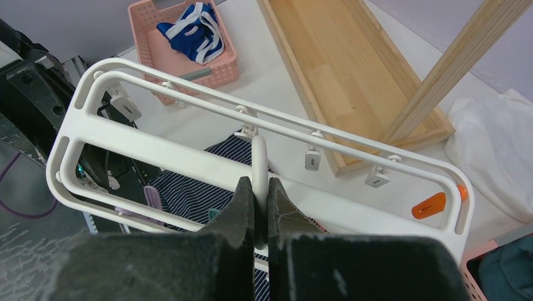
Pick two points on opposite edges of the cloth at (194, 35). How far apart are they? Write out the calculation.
Actual size: about 12.7 cm
Opposite edges: (173, 48), (217, 23)
Size in pixels = sqrt((217 - 173)^2 + (48 - 23)^2) = 51 px
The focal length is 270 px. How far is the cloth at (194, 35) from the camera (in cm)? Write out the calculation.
Depth = focal length * actual size / size in pixels = 270 * 12.7 / 51 = 67.2 cm
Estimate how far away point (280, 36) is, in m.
0.64
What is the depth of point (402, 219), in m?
0.23
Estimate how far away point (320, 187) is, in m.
0.54
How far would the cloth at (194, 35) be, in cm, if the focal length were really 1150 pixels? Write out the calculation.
Depth = focal length * actual size / size in pixels = 1150 * 12.7 / 51 = 286.4 cm
